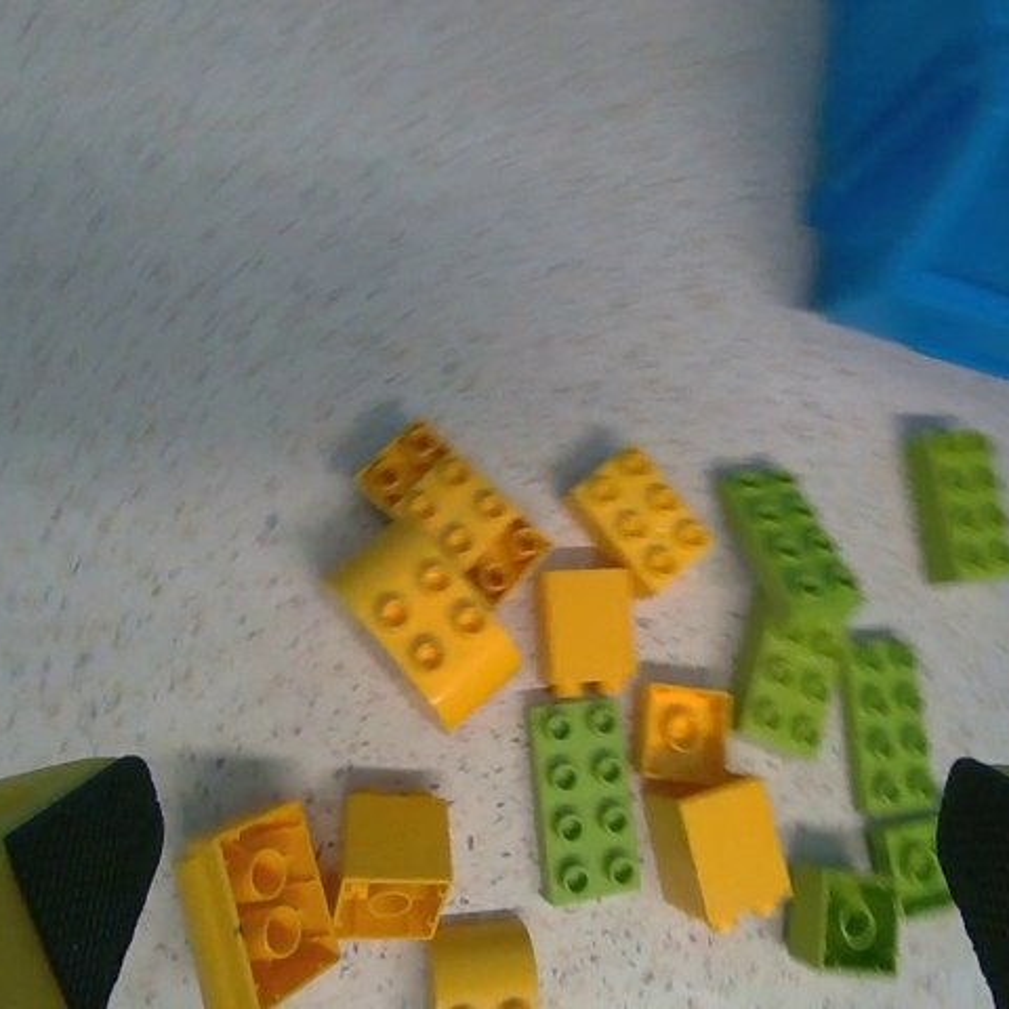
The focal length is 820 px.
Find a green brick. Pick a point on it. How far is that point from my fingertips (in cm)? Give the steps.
Where the fingertips would meet: pixel (549, 803), depth ≈ 9.3 cm
Green brick: pixel (577, 736), depth ≈ 27.6 cm
Forward = object depth - fingertip depth = 27.6 - 9.3 = 18.3 cm
Right of the fingertips ≈ 1.2 cm
Down from the fingertips ≈ 4.5 cm
Straight-line distance = √(forward² + right² + down²) = √(18.3² + 1.2² + 4.5²) = 18.9 cm
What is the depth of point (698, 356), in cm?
33.7
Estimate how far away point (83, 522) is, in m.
0.256
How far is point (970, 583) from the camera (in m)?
0.352
